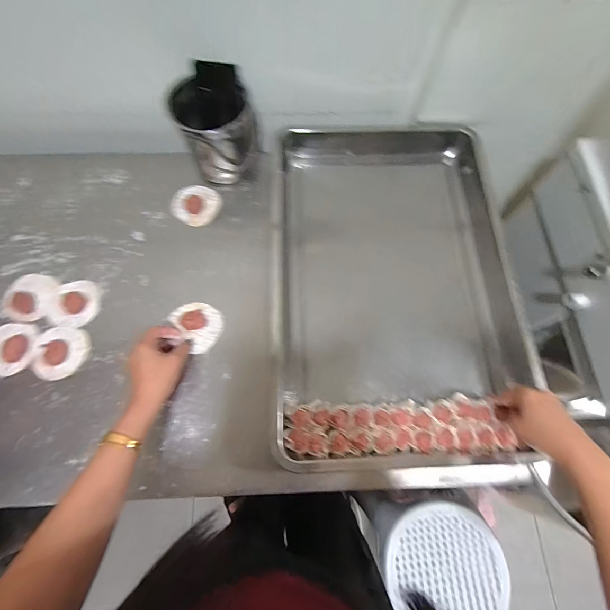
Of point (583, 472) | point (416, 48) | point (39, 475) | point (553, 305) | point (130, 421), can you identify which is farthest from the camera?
point (553, 305)

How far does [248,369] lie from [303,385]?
0.087m

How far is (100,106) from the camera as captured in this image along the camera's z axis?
27.82 inches

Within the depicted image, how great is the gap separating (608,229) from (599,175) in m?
0.096

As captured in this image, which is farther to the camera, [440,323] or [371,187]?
[371,187]

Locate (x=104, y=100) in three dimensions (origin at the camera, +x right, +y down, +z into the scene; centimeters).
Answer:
(-43.4, -44.2, 71.4)

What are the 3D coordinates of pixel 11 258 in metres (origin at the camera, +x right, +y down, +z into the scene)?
(-0.501, -0.079, 0.564)

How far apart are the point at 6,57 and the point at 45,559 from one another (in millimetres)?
768

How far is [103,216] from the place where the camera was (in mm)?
597

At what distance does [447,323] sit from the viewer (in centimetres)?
55.9

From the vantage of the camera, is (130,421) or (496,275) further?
(496,275)

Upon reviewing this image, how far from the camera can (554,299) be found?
664mm

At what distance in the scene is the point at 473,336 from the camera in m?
0.539

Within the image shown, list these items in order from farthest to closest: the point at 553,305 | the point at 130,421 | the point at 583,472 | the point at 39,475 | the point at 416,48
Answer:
the point at 553,305 → the point at 416,48 → the point at 39,475 → the point at 130,421 → the point at 583,472

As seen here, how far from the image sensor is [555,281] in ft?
2.158

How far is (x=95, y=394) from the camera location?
0.500 metres

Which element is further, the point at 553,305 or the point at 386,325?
the point at 553,305

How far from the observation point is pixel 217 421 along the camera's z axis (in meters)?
0.496

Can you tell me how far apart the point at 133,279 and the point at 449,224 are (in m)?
0.578

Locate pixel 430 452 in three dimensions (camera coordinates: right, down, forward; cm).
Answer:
(17.3, 20.5, 45.6)

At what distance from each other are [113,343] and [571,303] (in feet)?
2.575

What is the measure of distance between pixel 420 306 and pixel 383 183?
0.258 meters

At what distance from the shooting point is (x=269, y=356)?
495 mm
